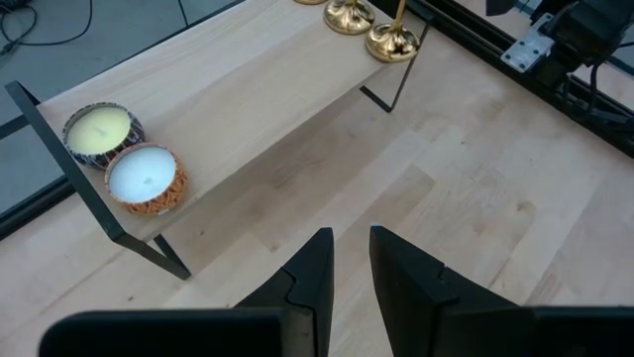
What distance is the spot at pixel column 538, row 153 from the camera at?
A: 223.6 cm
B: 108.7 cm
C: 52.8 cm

C: 52.8 cm

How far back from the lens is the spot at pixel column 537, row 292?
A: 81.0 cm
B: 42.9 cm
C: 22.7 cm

B: 42.9 cm

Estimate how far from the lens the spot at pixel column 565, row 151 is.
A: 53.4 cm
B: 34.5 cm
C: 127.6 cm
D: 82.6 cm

A: 53.4 cm

